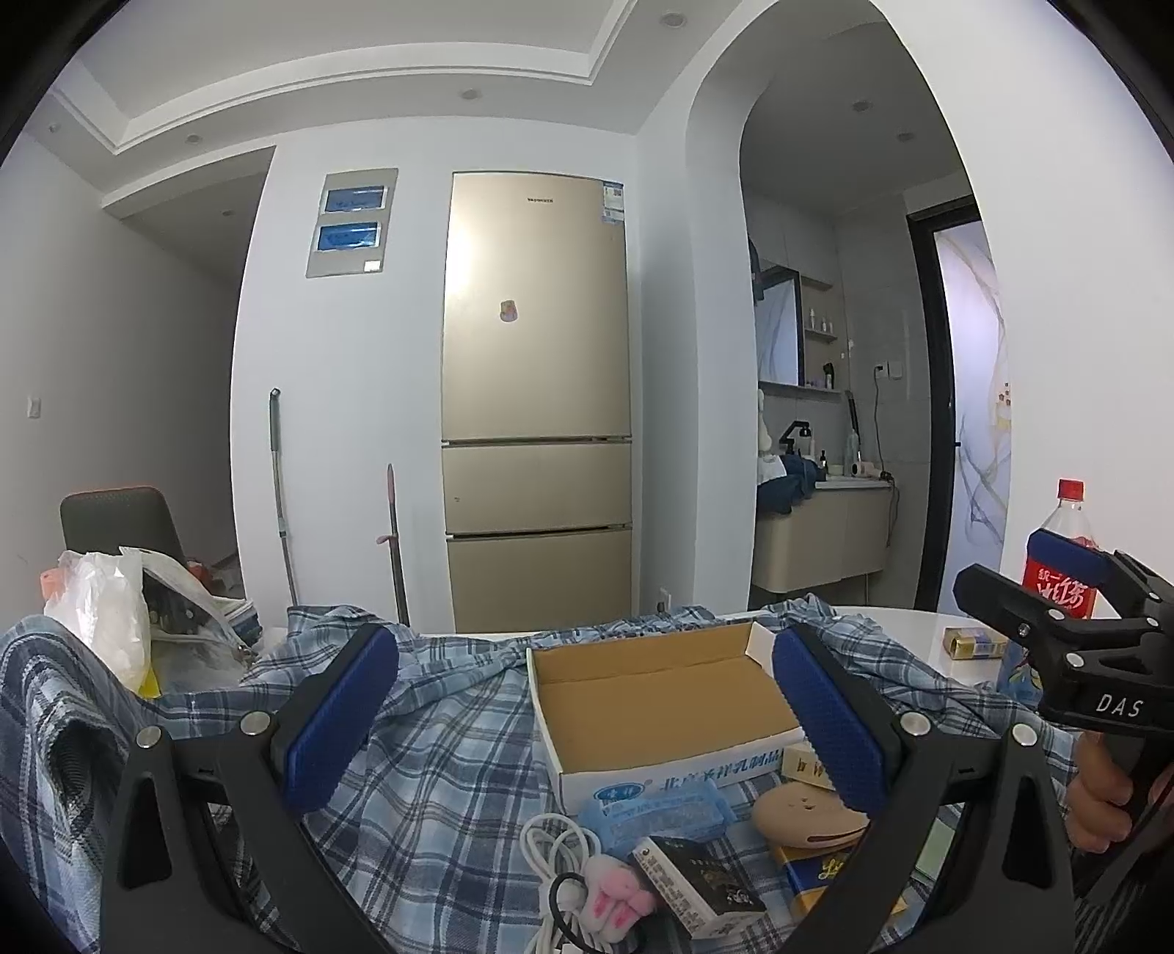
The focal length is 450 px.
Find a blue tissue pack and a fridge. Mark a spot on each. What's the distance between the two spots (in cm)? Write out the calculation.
Blue tissue pack: pixel (695, 813), depth ≈ 20.5 cm
Fridge: pixel (536, 409), depth ≈ 118.3 cm
Gap across the image ≈ 45.5 cm
Depth gap = 118.3 - 20.5 = 97.8 cm
Distance = √(gap across the image² + depth gap²) = √(45.5² + 97.8²) = 107.9 cm
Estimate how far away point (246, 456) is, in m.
1.388
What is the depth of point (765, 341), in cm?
204.8
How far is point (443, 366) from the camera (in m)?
1.105
